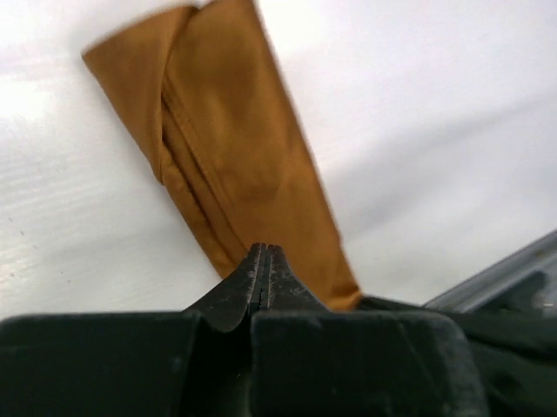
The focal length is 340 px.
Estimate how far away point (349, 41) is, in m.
0.215
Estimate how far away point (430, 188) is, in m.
0.289
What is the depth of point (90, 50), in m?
0.153
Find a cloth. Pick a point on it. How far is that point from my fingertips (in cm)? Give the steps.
Where the fingertips would meet: at (267, 250), depth ≈ 14.9 cm
Cloth: at (188, 76), depth ≈ 17.0 cm
Ahead = object depth - fingertip depth = 17.0 - 14.9 = 2.1 cm
Right of the fingertips ≈ -4.1 cm
Down from the fingertips ≈ -8.5 cm
Straight-line distance = √(ahead² + right² + down²) = √(2.1² + (-4.1)² + (-8.5)²) = 9.7 cm
